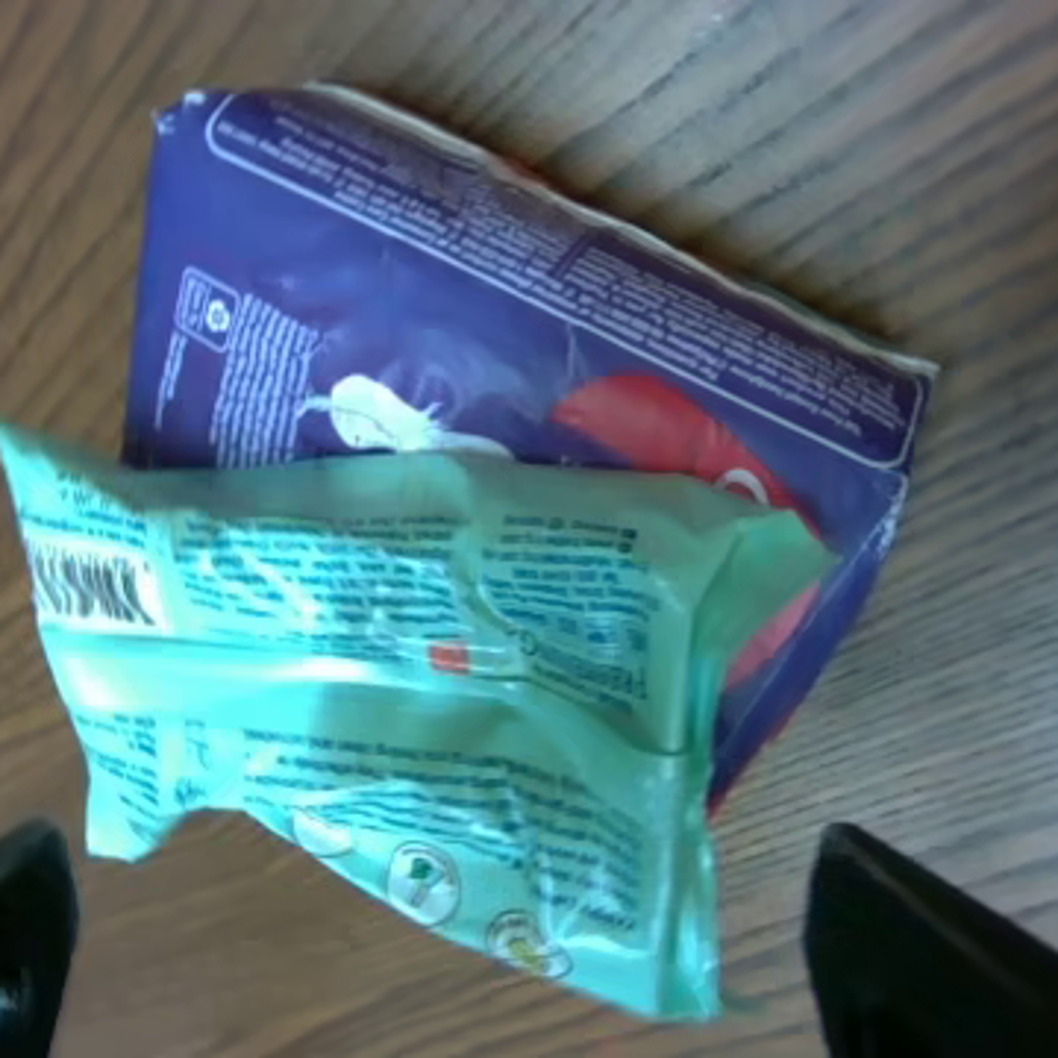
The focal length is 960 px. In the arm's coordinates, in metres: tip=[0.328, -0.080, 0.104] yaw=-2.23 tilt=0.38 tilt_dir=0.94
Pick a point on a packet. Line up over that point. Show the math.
Packet: at (389, 648)
Where the gripper would land: (534, 690)
Offset right in the image ≈ -0.020 m
Offset up in the image ≈ 0.002 m
Image right, in the arm's axes = (cos(yaw), sin(yaw)) = (cos(-2.23), sin(-2.23)) = (-0.612, -0.790)
Image up, in the arm's axes = (-sin(yaw), cos(yaw)) = (0.790, -0.612)
Move = offset right × image right + offset up × image up = -0.020 × (-0.612, -0.790) + 0.002 × (0.790, -0.612) = (0.014, 0.015) m
Goal = tip + move = (0.328, -0.080) + (0.014, 0.015) = (0.342, -0.065) m
Distance to move = √(0.014² + 0.015²) = 0.021 m
Lined up to begin with (within 0.02 m)? 0.021 ≥ 0.02, so no
